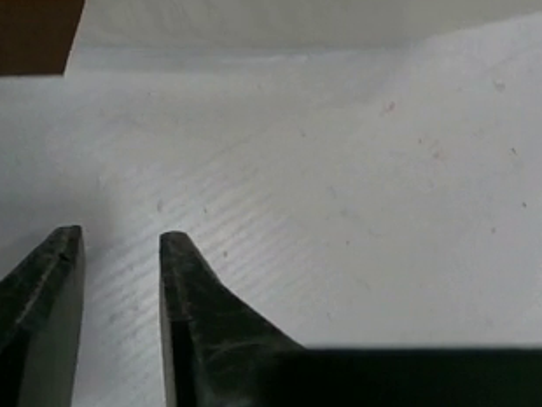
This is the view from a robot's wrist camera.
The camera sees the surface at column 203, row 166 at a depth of 181 millimeters.
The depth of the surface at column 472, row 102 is 219 millimeters.
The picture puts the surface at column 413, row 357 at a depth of 36 millimeters.
